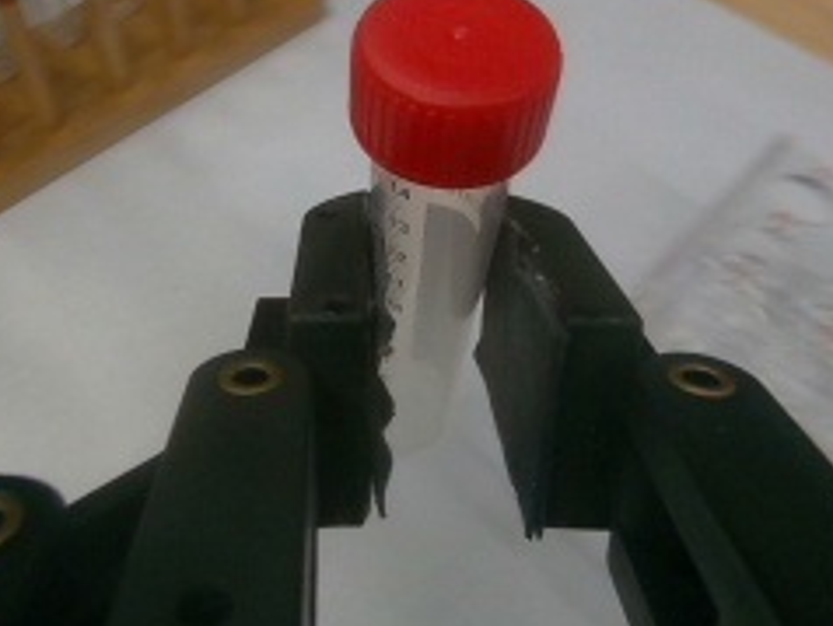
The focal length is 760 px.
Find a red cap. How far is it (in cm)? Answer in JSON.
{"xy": [456, 54], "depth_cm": 6.0}
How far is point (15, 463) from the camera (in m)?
0.22
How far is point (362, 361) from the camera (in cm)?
7.5
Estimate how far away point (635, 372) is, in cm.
7.2
